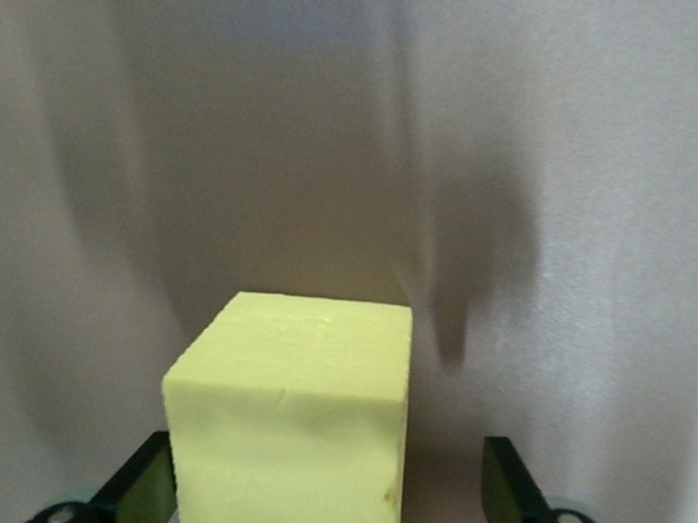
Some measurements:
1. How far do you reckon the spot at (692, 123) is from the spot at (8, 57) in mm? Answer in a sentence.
The estimated distance from the spot at (8, 57) to the spot at (692, 123) is 213 mm.
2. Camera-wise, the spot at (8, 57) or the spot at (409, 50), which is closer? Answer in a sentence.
Of the spot at (8, 57) and the spot at (409, 50), the lower depth value goes to the spot at (409, 50).
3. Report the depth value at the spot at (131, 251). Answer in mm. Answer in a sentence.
The spot at (131, 251) appears at a camera distance of 186 mm.
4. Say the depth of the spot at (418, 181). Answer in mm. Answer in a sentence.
The spot at (418, 181) sits 160 mm from the camera.
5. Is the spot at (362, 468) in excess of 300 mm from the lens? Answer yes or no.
No.
